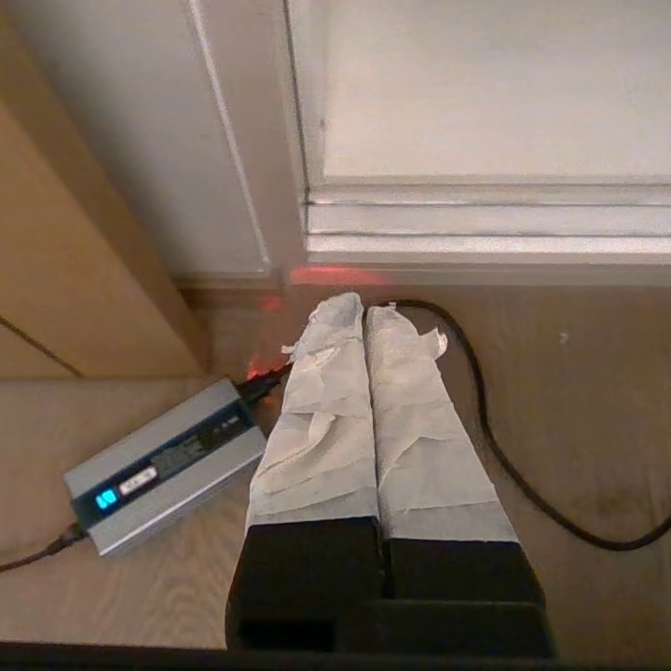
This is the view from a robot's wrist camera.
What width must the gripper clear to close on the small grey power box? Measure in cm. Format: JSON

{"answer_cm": 10.6}

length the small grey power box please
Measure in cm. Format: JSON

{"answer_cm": 21.9}

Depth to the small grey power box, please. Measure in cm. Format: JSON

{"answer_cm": 67.1}

